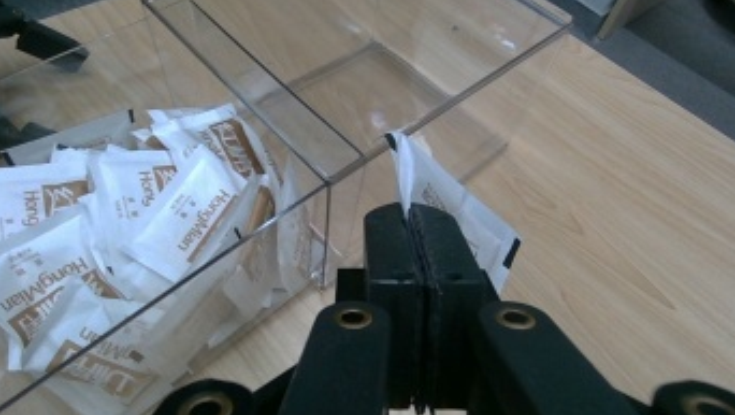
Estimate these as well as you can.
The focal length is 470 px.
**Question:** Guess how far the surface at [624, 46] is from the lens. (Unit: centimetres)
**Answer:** The surface at [624, 46] has a depth from the camera of 149.0 cm.

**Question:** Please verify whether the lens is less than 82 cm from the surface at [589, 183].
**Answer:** Yes

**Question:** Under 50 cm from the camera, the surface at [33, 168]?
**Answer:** Yes

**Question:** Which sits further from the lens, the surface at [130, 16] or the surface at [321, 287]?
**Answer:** Of the surface at [321, 287] and the surface at [130, 16], the one farther from the camera is the surface at [130, 16].

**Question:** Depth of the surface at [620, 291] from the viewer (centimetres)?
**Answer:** Judging by eye, the surface at [620, 291] is 30.4 cm from the camera.

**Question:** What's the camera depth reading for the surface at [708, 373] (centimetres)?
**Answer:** The camera sees the surface at [708, 373] at a depth of 27.9 cm.

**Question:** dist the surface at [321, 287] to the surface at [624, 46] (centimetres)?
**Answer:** From the surface at [321, 287] to the surface at [624, 46] it is 158.1 cm.

